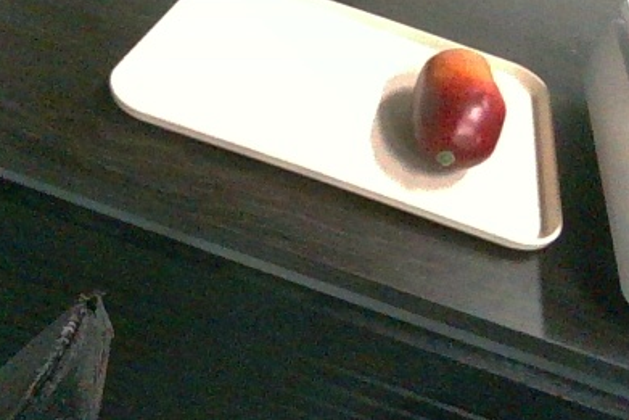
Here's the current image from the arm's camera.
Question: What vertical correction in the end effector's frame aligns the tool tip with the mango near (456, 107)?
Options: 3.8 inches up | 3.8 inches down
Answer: 3.8 inches down

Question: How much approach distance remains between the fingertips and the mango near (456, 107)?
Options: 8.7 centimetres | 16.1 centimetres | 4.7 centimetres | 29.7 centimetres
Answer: 29.7 centimetres

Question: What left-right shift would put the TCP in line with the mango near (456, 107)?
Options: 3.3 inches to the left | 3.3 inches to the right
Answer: 3.3 inches to the right

